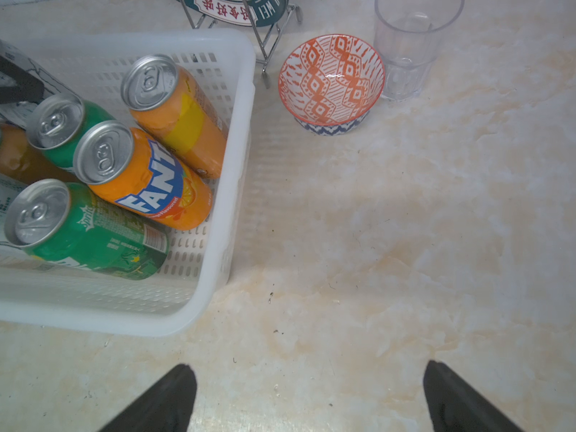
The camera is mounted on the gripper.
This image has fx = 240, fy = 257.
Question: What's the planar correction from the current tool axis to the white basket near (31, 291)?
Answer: left 9 in and down 2 in

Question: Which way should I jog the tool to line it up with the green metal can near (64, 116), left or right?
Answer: left

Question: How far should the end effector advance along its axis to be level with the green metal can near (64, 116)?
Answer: 6 in

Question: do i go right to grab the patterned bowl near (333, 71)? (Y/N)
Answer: Y

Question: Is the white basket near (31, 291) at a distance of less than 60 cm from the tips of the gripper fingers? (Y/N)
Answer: Y

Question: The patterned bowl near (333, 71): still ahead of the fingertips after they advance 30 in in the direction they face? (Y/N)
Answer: N

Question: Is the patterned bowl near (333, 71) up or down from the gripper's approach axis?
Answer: up

